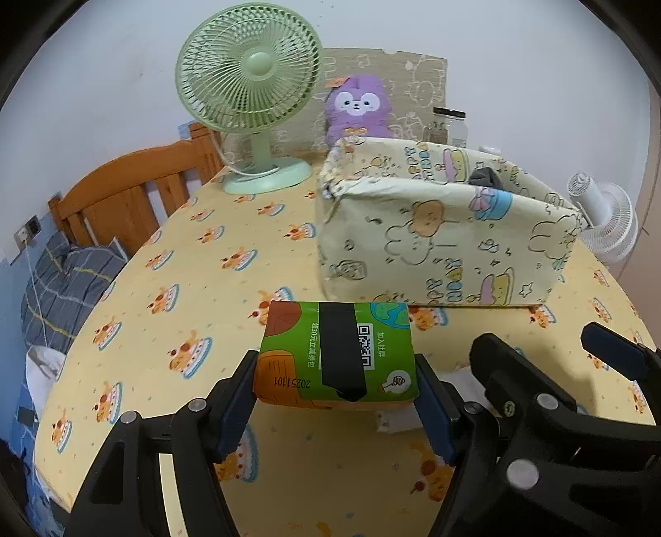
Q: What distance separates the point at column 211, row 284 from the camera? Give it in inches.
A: 8.7 in
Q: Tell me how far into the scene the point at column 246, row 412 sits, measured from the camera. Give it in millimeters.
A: 88 mm
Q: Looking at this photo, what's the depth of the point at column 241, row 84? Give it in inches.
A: 9.2 in
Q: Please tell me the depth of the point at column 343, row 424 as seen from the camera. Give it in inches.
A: 5.0 in
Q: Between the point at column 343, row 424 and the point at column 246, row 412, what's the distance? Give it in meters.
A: 0.062 m
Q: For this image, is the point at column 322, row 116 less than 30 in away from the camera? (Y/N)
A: Y
